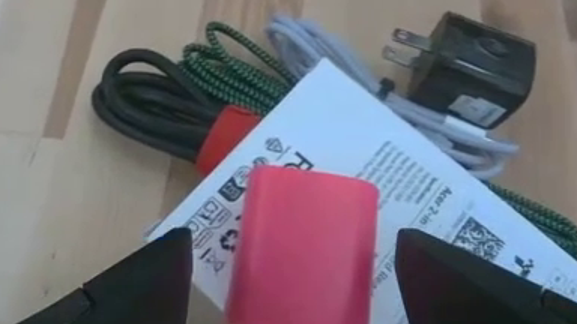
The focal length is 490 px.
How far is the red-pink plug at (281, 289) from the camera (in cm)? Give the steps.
Physical span ≈ 3.1 cm
Edge pixels: (231, 285), (368, 298)
Span in pixels = √((368 − 231)² + (298 − 285)²) = 138 px
Depth = focal length × physical span ÷ span in pixels = 490 × 3.1 ÷ 138 = 11.0 cm
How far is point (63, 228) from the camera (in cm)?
18.1
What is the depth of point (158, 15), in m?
0.222
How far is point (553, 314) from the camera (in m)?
0.067
